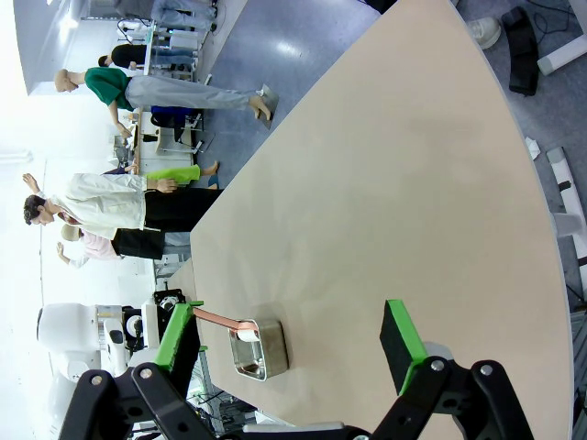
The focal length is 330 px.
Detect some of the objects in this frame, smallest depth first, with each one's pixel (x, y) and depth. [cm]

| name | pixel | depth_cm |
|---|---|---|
| rectangular metal container | [262, 359] | 58.8 |
| white shoe | [486, 31] | 95.6 |

